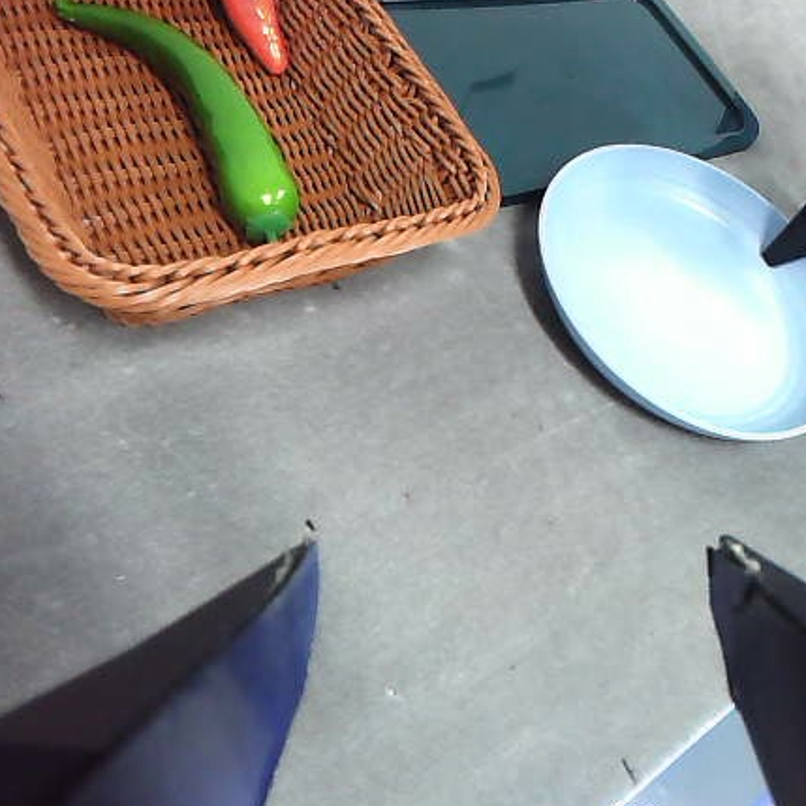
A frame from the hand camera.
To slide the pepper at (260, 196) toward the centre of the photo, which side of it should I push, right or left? left
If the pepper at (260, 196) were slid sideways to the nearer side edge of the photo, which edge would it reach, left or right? left
